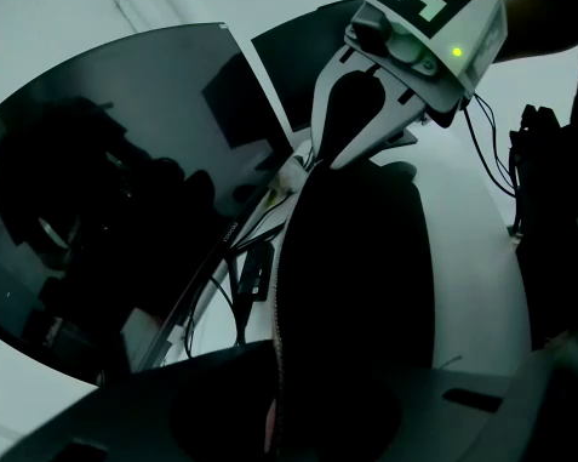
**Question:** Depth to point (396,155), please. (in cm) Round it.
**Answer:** Approximately 48 cm

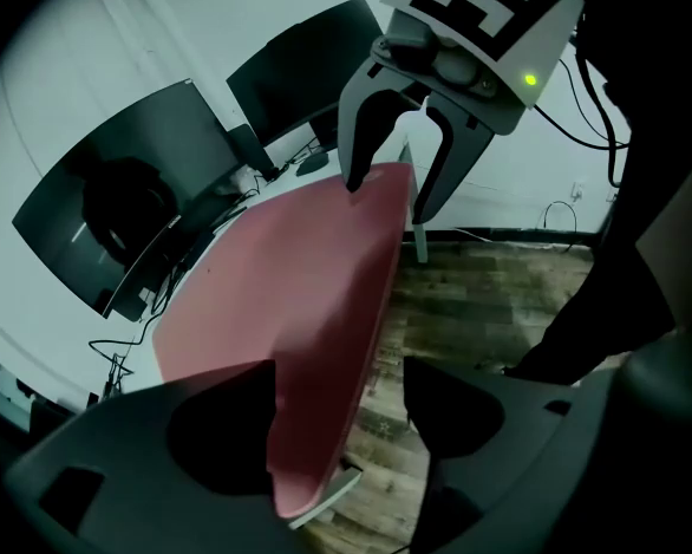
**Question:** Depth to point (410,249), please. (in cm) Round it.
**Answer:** Approximately 113 cm

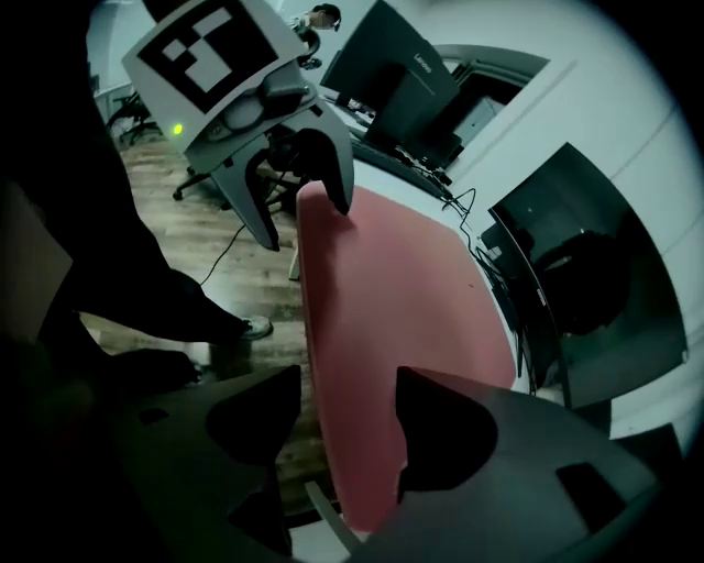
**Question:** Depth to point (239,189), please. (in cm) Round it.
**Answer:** Approximately 10 cm

